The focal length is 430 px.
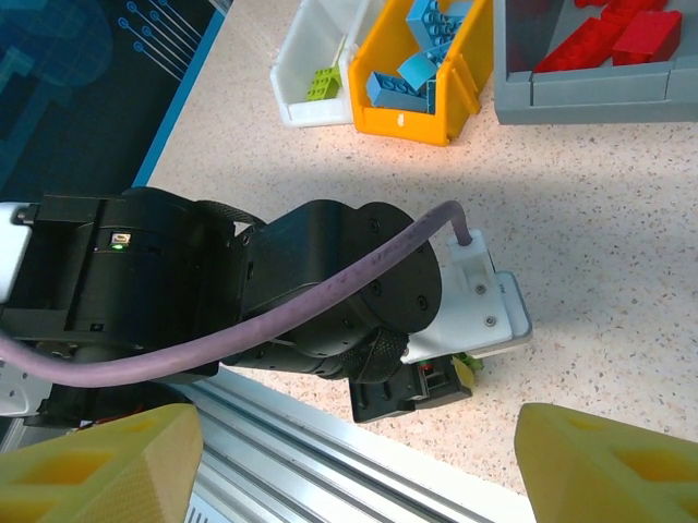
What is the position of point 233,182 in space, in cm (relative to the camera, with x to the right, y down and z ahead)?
(-17.0, -12.2, 62.3)

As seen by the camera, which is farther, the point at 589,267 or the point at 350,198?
the point at 350,198

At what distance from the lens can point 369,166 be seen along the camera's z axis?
0.487 metres

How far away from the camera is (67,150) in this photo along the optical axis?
2.415 feet

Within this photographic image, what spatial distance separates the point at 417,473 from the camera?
1.108 ft

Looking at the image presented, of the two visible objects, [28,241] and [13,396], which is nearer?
[28,241]

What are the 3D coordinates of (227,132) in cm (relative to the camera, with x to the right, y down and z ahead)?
(-19.8, -21.5, 68.5)

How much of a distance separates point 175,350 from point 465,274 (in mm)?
168

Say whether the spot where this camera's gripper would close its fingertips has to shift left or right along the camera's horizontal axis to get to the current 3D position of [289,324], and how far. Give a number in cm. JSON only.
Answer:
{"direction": "left", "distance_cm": 1.9}

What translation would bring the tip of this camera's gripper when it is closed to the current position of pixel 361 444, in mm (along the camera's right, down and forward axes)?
(8, 121, 280)

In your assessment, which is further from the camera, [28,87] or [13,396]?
[28,87]

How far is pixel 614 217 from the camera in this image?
32.7 centimetres

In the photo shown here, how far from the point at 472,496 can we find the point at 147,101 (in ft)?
2.849

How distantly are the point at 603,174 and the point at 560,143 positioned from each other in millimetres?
50

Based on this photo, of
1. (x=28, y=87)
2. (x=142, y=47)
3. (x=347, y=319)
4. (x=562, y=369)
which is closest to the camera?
(x=347, y=319)

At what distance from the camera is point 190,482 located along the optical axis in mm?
89

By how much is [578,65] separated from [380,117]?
0.611 ft

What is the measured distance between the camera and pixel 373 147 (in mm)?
494

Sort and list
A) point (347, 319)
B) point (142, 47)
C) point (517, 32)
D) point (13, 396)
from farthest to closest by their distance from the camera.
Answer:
1. point (142, 47)
2. point (13, 396)
3. point (517, 32)
4. point (347, 319)

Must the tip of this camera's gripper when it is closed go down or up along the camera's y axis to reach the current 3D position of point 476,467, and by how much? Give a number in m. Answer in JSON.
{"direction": "down", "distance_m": 0.116}

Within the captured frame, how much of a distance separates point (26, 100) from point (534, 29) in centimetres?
75.6

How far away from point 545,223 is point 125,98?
2.590 feet

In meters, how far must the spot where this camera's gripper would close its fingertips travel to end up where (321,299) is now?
0.046

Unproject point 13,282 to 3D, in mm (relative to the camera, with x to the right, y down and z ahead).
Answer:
(-130, 7, 163)

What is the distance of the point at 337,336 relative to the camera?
171mm

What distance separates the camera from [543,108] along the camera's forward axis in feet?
1.124

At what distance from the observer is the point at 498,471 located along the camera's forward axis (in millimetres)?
307
